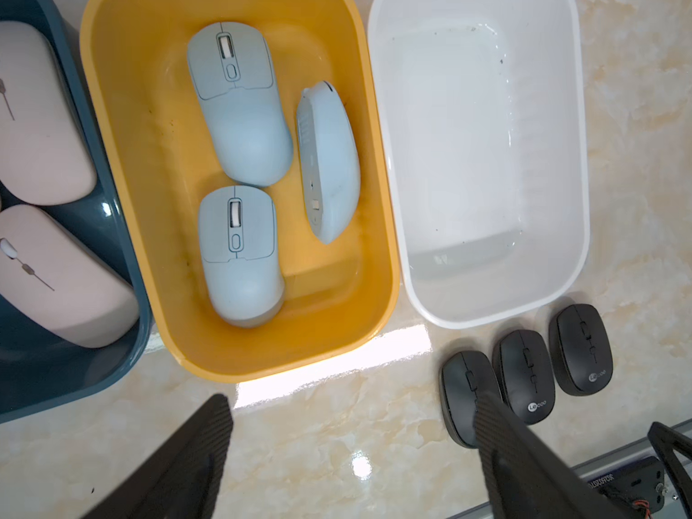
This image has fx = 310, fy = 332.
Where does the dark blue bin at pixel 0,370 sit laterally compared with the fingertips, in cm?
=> left: 25.8
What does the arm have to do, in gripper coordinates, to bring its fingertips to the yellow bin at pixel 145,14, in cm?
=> left: 13.2, up: 12.0 and forward: 16.9
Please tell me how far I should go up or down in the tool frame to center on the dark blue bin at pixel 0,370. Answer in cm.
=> down: 9.1
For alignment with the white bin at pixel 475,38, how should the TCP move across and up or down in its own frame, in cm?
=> right: 10.8 and up: 11.5
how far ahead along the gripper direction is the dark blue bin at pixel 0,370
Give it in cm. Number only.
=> 9.6
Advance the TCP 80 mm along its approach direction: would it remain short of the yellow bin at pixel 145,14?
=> yes
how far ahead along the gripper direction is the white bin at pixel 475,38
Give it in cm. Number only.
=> 25.9
